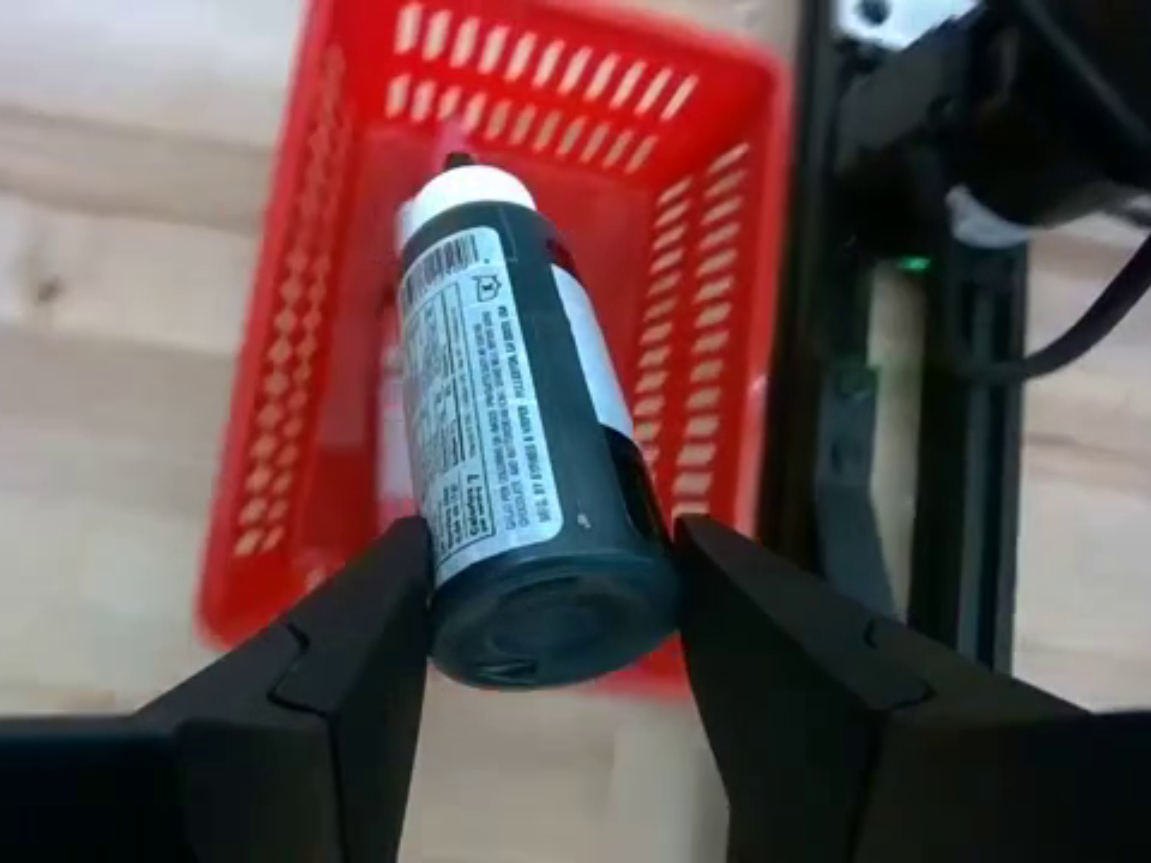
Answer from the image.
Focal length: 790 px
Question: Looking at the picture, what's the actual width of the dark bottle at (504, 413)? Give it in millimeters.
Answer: 34

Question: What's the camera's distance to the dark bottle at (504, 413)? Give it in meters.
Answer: 0.11

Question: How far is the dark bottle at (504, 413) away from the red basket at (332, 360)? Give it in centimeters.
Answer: 11

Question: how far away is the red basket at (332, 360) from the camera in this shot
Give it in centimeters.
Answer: 21

